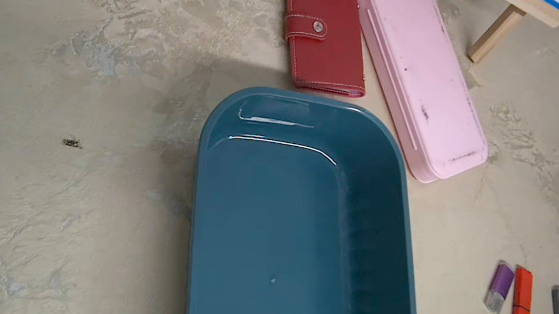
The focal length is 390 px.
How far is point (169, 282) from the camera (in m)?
0.28
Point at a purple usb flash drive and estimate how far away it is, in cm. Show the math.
Pixel: (501, 280)
Edges: (489, 310), (509, 266)
Apparent size = √((509 - 489)² + (310 - 266)²) = 48 px
Actual size ≈ 4.9 cm
Distance from the camera = focal length × actual size / apparent size = 390 × 4.9 / 48 = 39.8 cm
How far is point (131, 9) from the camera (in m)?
0.32
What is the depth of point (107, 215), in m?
0.28
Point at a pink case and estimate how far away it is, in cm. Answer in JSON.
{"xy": [443, 142], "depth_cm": 37.5}
